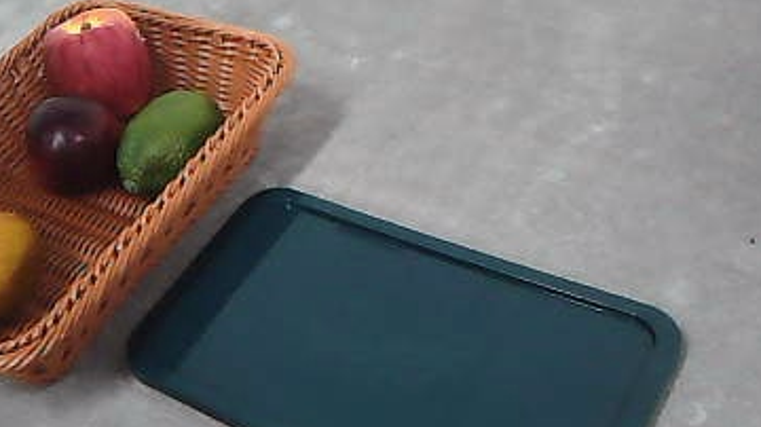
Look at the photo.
- After a left-right mirror of this image, would the green fruit at (180,119) sit in the right or left half?
- right
- Bucketing x into two bins where bin 0 is the left half, which does the green fruit at (180,119) fall in, column 0 or column 1?
- column 0
